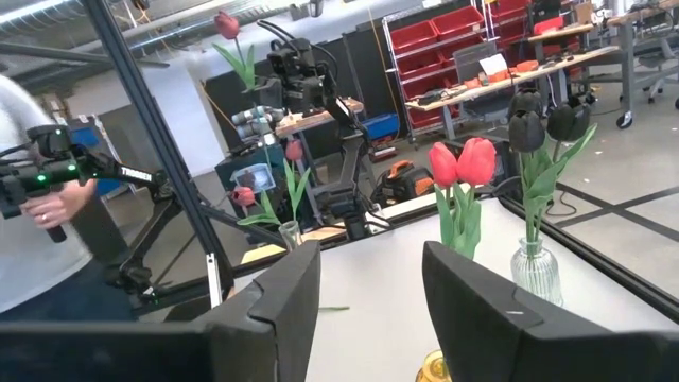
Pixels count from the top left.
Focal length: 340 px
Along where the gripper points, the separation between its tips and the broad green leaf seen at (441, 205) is 24 cm.
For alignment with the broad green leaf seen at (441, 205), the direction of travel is right.
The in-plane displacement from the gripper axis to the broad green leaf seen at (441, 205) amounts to 10 cm to the right and 8 cm down.
